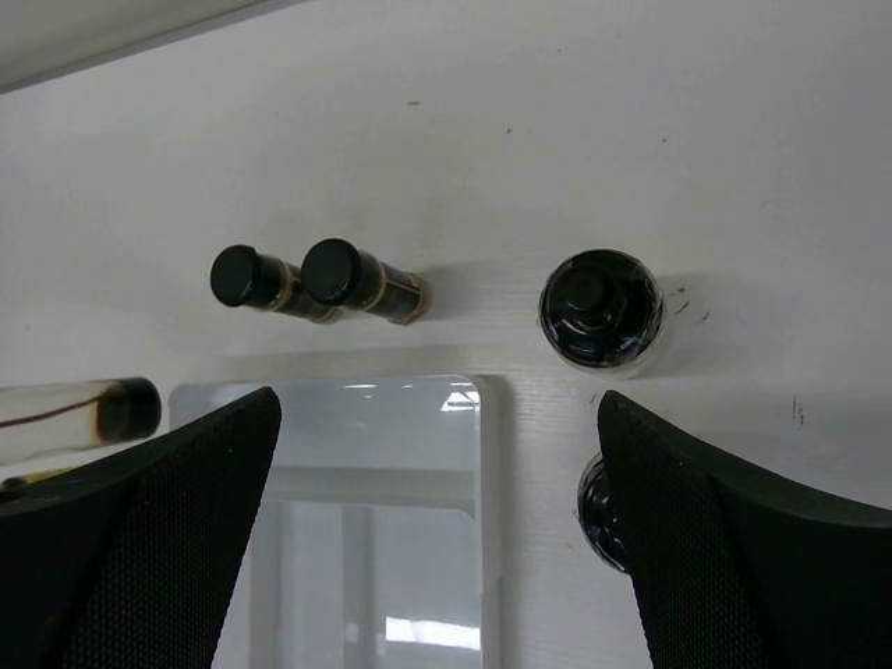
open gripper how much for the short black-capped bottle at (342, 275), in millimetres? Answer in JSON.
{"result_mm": 34}
